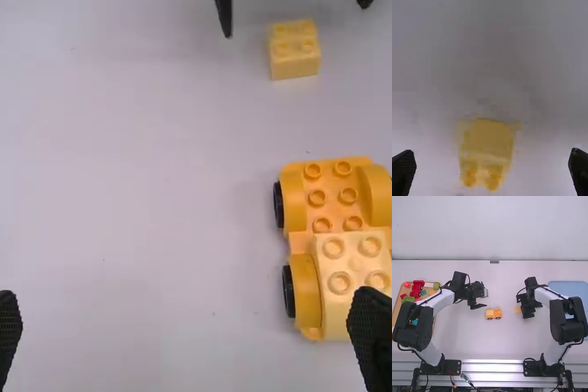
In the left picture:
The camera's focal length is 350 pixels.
- TCP lateral offset to the loose block at pixel <295, 50>: 76 millimetres right
- fingers to the loose block at pixel <295, 50> forward along the tool axis: 182 millimetres
- gripper-frame up/down to the loose block at pixel <295, 50>: 51 millimetres up
